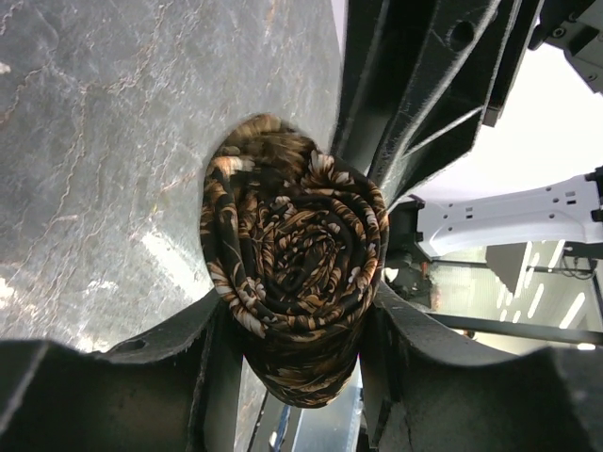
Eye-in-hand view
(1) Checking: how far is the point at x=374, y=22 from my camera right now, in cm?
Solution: 13.7 cm
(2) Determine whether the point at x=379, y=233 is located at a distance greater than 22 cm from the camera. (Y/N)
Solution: N
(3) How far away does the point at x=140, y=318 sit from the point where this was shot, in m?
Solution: 0.222 m
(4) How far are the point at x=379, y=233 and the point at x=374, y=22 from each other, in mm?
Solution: 87 mm
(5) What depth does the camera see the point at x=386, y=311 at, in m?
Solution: 0.096 m
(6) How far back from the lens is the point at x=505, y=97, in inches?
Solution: 6.0 in
